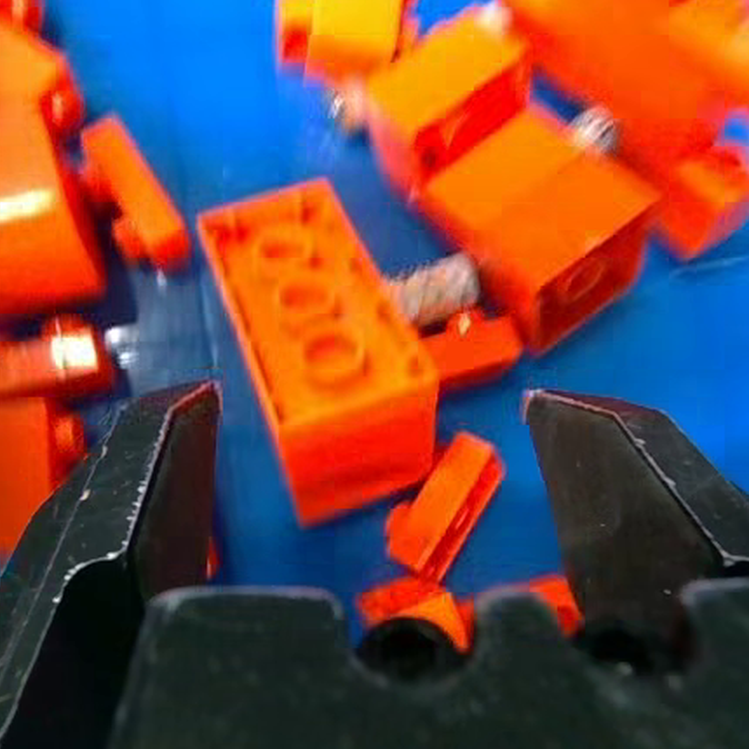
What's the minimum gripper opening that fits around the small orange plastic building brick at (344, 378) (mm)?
29 millimetres
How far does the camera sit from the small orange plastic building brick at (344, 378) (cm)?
11.9 centimetres
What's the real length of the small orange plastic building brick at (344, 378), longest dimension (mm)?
67 millimetres
